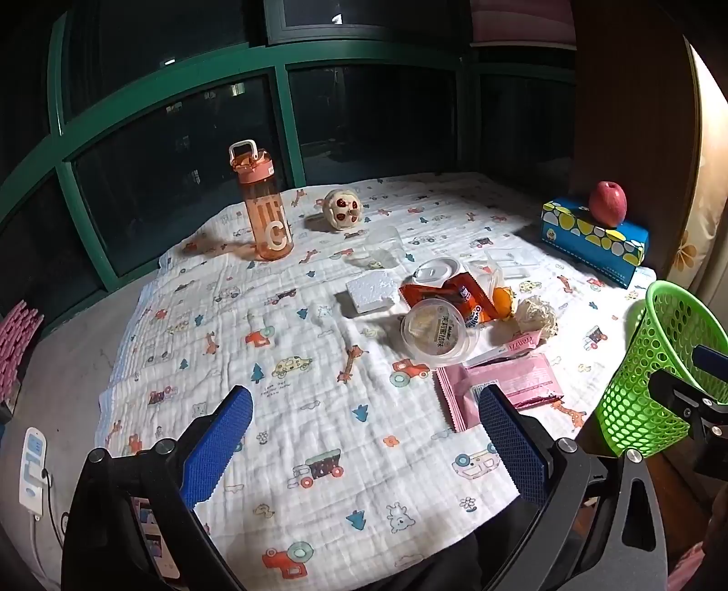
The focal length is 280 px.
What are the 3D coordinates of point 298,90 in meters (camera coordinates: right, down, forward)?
(-0.166, -0.563, 0.545)

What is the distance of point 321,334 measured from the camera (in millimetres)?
361

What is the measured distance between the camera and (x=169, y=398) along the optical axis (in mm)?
295

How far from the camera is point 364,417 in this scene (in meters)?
0.265

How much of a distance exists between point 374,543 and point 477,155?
3.630ft

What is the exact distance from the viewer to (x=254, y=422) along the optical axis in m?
0.268

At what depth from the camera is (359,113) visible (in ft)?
2.140

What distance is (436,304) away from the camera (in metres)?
0.295

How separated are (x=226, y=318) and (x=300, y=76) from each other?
0.624m

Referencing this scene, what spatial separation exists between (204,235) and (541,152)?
1002 millimetres

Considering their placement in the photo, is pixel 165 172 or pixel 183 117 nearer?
pixel 183 117

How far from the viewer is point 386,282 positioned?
38.7 centimetres

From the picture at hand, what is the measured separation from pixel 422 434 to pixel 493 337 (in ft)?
0.520

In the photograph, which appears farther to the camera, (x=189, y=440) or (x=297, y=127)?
(x=297, y=127)

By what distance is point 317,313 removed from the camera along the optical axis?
15.32 inches

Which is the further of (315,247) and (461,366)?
(315,247)

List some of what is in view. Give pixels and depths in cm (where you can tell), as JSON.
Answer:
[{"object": "white foam block", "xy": [371, 291], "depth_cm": 37.8}, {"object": "blue tissue box", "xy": [592, 237], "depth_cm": 36.8}, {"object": "orange water bottle", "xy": [264, 205]}, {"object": "red apple", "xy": [608, 203]}, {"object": "round toy", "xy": [341, 209], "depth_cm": 55.0}, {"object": "orange Ovaltine wrapper", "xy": [455, 296], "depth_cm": 28.8}]

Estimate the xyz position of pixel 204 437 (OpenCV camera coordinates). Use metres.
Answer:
(-0.051, 0.041, 0.072)
